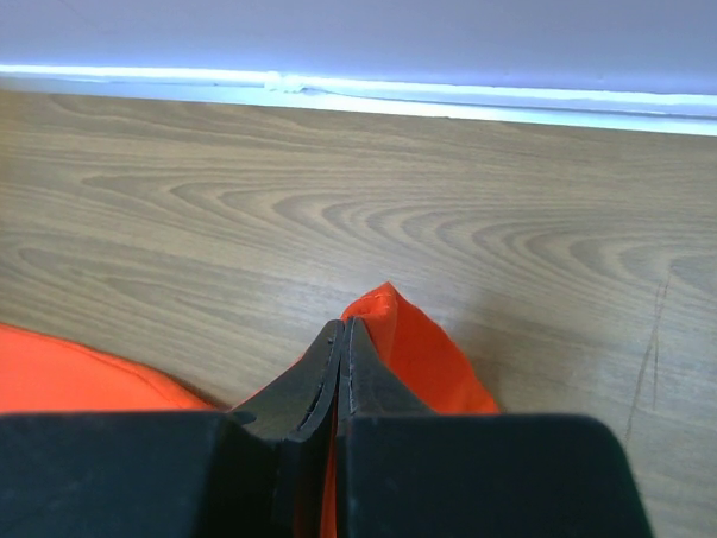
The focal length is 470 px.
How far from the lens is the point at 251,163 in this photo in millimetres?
306

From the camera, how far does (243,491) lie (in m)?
0.04

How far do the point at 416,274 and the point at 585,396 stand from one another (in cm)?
9.9

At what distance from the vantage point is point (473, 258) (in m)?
0.24

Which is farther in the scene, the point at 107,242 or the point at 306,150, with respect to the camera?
the point at 107,242

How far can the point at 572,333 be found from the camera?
8.55 inches

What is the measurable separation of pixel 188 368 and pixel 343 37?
222 millimetres

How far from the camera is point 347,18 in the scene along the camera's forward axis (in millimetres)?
222

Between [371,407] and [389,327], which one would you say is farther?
[389,327]

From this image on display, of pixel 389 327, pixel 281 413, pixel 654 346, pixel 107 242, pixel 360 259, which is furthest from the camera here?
pixel 107 242

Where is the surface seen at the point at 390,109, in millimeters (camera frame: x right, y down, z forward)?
(18, -91, 269)

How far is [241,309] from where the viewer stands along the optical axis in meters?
0.30

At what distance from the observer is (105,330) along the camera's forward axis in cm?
34.5

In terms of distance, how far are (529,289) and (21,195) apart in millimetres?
423

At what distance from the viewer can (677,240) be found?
0.669 ft

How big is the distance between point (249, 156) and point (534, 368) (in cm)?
21.5

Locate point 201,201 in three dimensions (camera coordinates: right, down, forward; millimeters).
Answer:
(-107, -46, 320)

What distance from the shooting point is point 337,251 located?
273 millimetres

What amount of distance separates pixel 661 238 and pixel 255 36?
0.23m

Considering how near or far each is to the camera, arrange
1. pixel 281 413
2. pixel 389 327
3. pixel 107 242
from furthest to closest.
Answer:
1. pixel 107 242
2. pixel 389 327
3. pixel 281 413

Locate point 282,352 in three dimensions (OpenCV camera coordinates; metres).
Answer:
(-0.045, 0.050, 0.280)

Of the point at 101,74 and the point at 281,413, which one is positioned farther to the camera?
the point at 101,74

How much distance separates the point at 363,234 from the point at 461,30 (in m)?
0.11
